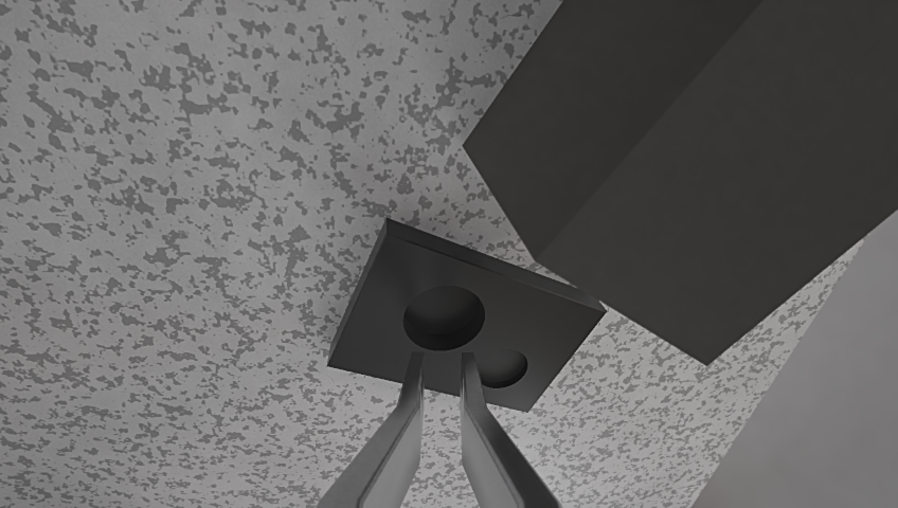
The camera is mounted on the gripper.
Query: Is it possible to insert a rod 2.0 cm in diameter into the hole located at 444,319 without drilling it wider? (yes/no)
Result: yes
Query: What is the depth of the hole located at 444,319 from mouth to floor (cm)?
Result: 1.0
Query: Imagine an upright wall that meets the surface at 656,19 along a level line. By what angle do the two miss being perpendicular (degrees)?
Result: 90
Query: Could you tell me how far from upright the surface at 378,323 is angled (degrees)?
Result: 90
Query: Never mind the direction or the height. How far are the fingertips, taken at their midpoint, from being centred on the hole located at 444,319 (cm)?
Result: 0.8
